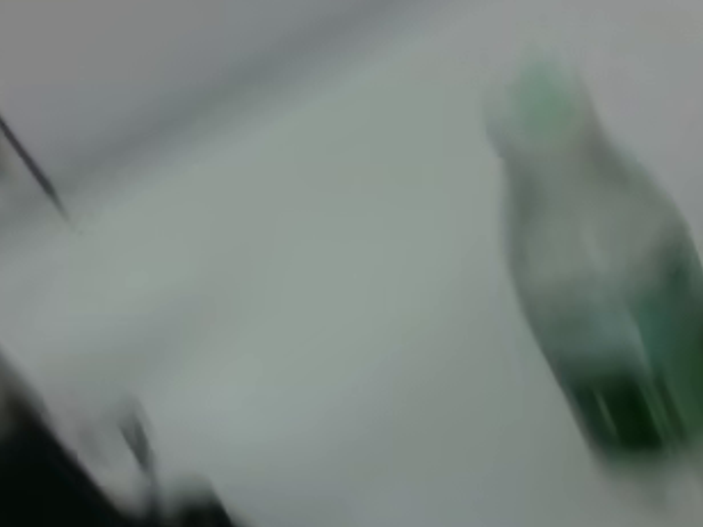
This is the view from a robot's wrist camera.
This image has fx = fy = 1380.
Looking through the camera, pixel [448, 480] is about 55.9 centimeters away.
Relative to the camera, pixel [5, 347] sits at a depth of 80.1 centimeters.
The actual distance between pixel [393, 169] and pixel [144, 185] is close to 19.4 centimeters.
